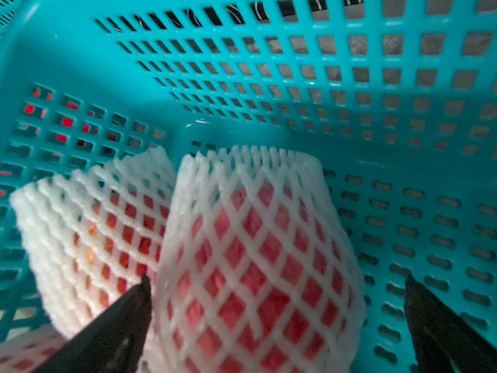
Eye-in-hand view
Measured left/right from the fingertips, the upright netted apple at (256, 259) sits 8 mm left.
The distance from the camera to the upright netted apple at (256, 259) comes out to 83 mm.
